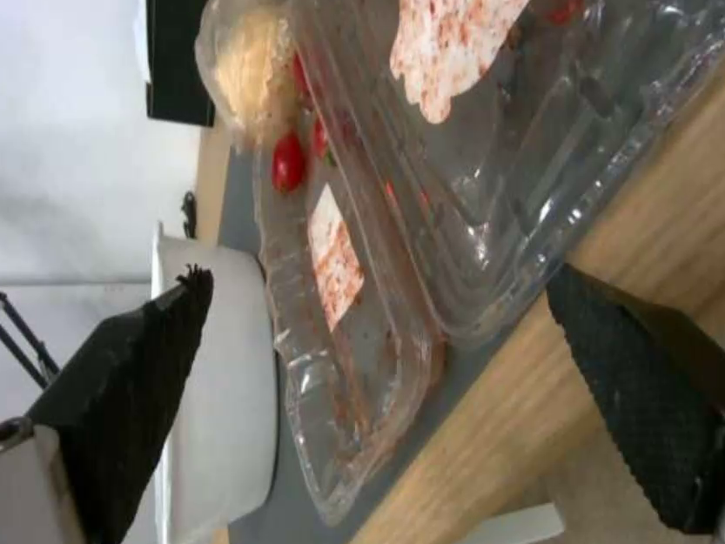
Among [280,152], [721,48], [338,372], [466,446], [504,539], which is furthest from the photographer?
[504,539]

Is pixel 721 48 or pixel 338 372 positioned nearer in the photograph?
pixel 721 48

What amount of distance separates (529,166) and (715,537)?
0.301ft

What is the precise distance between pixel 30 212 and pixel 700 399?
1021mm

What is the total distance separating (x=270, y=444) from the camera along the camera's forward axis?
359mm

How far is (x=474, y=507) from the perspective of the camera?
0.165 m

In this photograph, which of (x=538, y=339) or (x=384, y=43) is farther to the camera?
(x=384, y=43)

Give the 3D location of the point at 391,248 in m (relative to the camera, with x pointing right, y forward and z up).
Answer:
(0.013, 0.191, 0.008)

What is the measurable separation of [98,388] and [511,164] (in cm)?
13.1

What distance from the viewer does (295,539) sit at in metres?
0.325

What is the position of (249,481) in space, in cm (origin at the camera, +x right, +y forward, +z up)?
(-9.8, 36.2, -13.7)

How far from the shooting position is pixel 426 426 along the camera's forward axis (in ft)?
0.630

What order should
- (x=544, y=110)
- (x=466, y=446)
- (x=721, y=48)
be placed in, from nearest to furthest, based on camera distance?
(x=721, y=48) < (x=544, y=110) < (x=466, y=446)

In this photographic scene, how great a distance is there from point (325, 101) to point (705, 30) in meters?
0.173

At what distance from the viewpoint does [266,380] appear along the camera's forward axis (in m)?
0.353

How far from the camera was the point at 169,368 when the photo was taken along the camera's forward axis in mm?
100

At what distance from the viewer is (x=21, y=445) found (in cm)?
6.7

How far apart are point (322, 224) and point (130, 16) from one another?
636 mm

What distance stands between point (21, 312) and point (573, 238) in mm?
1115

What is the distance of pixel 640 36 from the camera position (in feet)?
0.369

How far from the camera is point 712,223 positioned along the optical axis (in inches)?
3.91

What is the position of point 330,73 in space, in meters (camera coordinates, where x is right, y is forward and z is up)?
(-0.018, 0.243, 0.085)

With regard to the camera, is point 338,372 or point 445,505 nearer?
point 445,505
